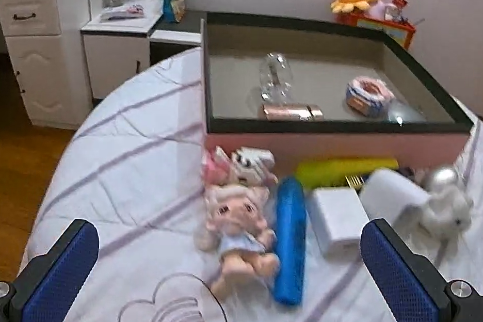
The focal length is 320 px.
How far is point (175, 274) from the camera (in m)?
0.190
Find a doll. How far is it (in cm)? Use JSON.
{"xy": [238, 231], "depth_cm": 19.0}
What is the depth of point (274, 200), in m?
0.247
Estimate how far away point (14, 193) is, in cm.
102.1
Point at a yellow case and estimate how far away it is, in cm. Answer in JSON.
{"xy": [312, 173], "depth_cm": 25.5}
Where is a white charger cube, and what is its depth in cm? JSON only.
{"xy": [338, 218], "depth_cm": 21.6}
